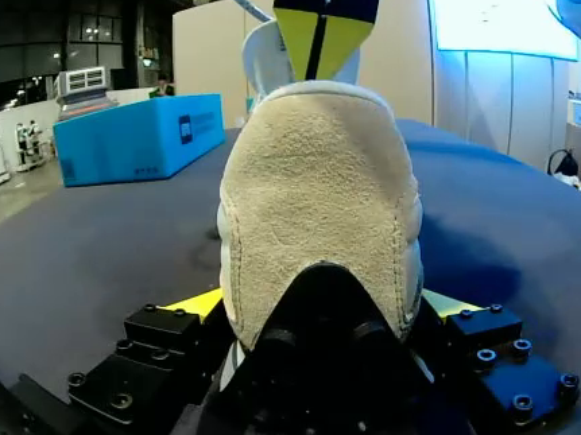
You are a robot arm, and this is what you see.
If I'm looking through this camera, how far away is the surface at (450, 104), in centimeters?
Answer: 185.8
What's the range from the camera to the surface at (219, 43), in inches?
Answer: 88.6
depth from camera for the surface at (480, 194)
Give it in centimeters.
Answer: 28.9
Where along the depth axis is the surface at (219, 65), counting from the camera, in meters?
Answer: 2.344
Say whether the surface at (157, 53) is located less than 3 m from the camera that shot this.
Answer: No
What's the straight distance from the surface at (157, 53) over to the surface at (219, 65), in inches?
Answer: 156.8
